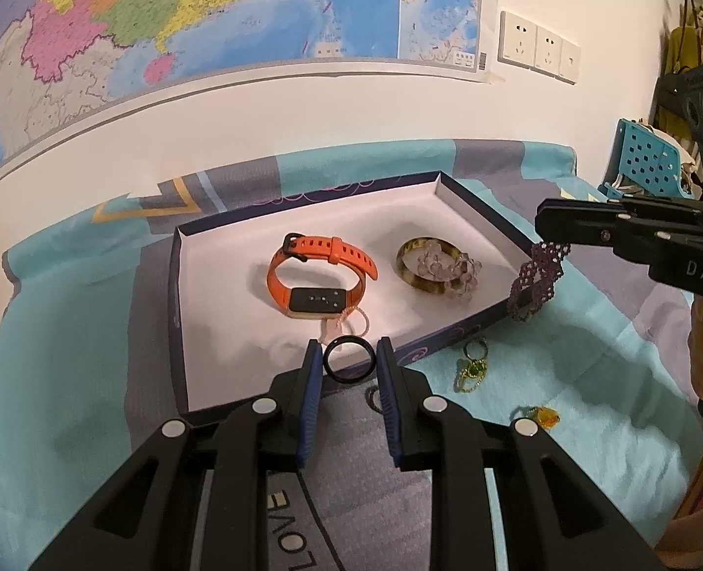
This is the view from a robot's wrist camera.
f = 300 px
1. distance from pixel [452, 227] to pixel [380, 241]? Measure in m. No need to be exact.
0.09 m
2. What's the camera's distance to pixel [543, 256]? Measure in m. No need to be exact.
0.15 m
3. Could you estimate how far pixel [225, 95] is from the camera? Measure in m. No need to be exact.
0.26 m
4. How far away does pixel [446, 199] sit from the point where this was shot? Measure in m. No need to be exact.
0.34 m
